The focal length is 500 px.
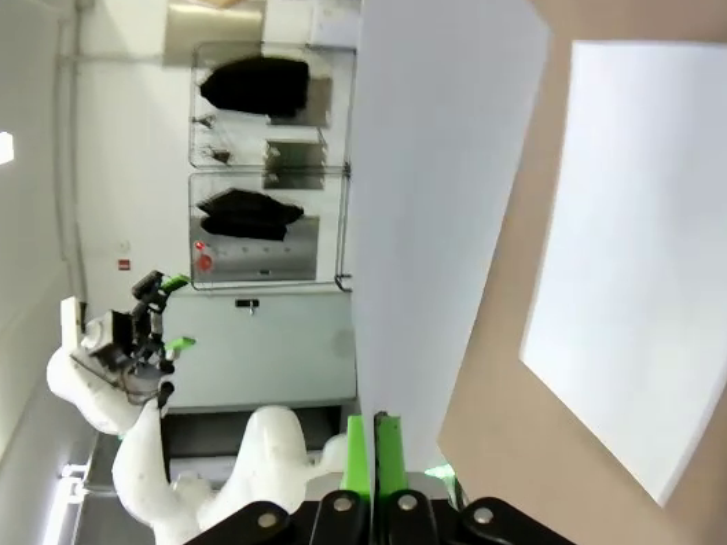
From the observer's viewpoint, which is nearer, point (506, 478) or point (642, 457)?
point (642, 457)

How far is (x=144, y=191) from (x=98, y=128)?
698 mm

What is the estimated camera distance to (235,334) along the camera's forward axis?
4.622 metres

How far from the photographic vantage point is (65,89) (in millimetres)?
3294

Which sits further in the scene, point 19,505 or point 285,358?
point 285,358

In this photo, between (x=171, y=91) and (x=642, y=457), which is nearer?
(x=642, y=457)

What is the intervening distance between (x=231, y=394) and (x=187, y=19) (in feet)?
11.648

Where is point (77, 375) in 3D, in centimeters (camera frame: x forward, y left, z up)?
(62.1, 41.2, -14.4)

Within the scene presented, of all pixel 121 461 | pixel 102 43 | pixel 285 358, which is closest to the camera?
pixel 121 461

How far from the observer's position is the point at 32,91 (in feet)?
9.169

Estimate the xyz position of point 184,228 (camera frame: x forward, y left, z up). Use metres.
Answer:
(4.147, 1.561, 0.393)

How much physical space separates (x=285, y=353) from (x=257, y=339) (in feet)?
1.020

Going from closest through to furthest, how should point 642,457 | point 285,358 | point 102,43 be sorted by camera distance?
point 642,457
point 102,43
point 285,358

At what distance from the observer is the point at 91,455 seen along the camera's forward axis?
12.182 feet

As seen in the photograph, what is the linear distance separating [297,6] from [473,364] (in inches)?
150.57

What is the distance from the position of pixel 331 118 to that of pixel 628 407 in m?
4.030

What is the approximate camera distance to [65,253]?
3.742 meters

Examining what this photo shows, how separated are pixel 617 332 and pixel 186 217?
419.1 cm

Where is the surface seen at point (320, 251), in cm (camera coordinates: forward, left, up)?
(456.0, 39.2, 19.1)

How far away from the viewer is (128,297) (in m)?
4.259

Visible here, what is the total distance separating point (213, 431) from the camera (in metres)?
4.901

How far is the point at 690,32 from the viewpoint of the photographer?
244mm

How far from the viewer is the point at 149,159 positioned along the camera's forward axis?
3852 millimetres
